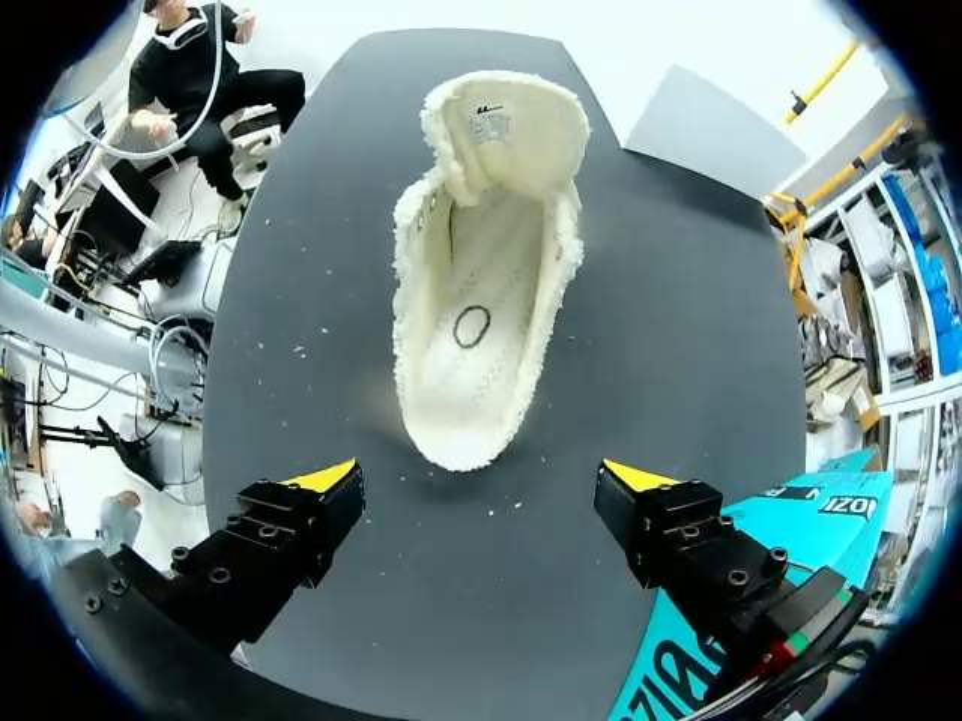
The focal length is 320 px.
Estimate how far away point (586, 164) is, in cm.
27.4
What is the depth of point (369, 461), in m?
0.200
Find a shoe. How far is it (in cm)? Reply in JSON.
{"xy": [481, 301], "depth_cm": 22.1}
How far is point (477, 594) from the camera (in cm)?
18.7
